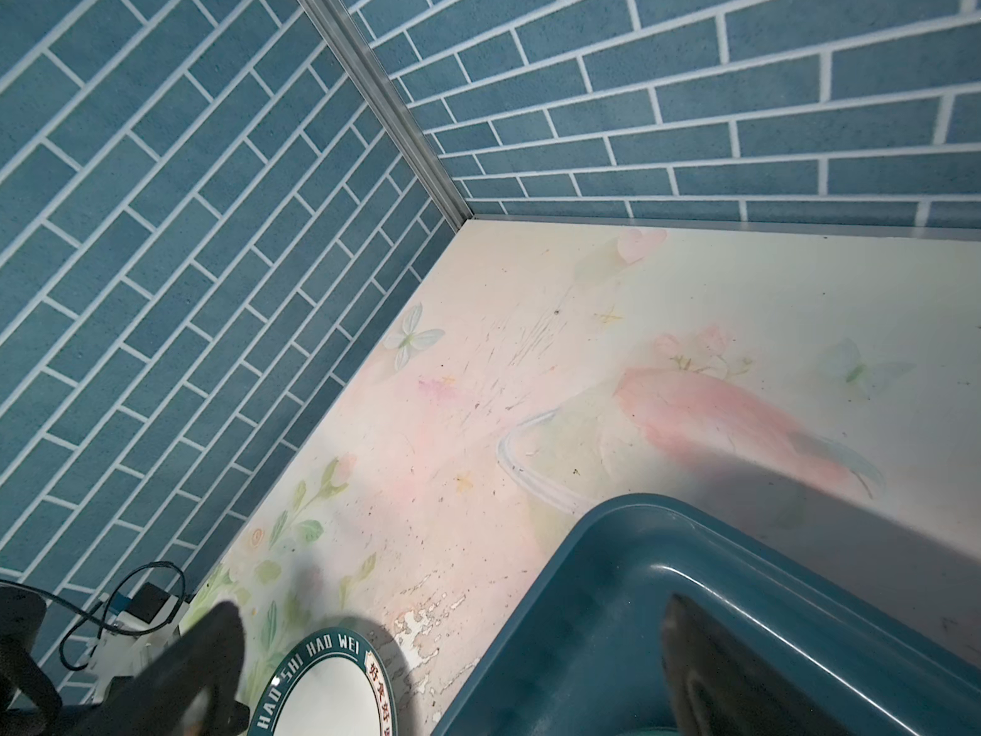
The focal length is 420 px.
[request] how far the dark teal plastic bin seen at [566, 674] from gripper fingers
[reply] 10.0 in from the fingertips.
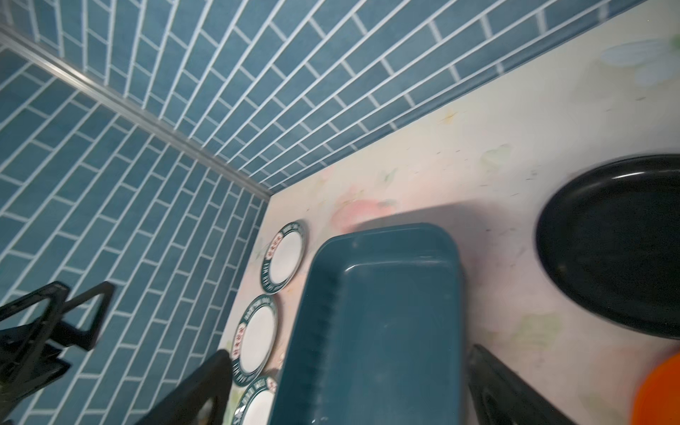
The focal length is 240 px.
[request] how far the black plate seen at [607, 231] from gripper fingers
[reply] 11.3 in from the fingertips.
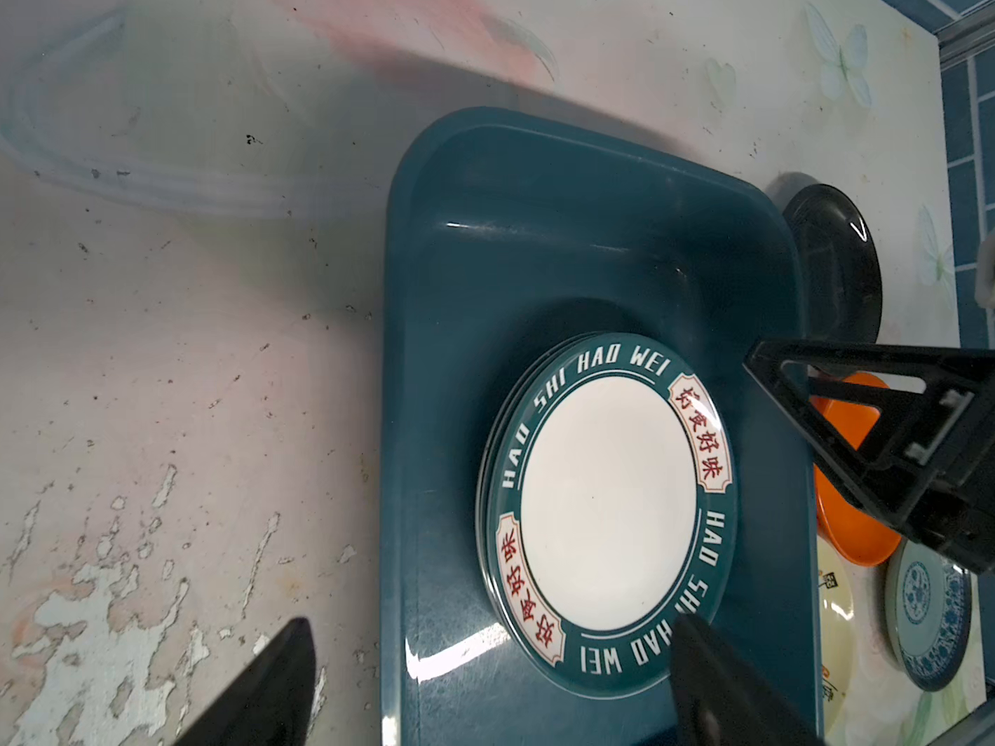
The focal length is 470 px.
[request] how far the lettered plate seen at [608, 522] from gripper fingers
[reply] 7.4 in from the fingertips.
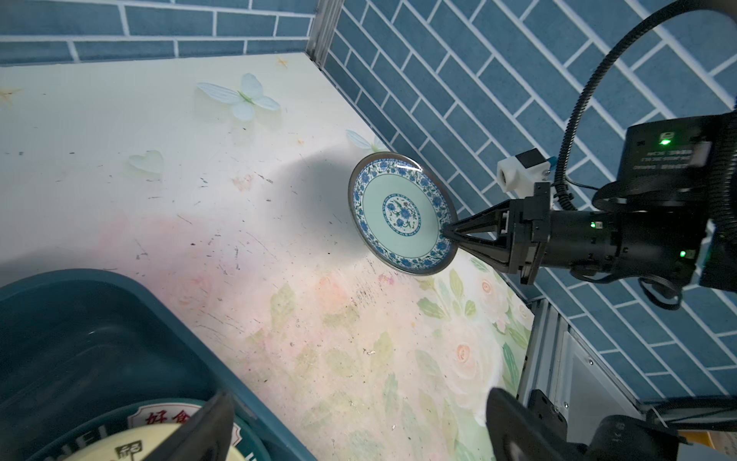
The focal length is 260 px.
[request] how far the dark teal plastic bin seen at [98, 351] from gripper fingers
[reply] 9.5 in from the fingertips.
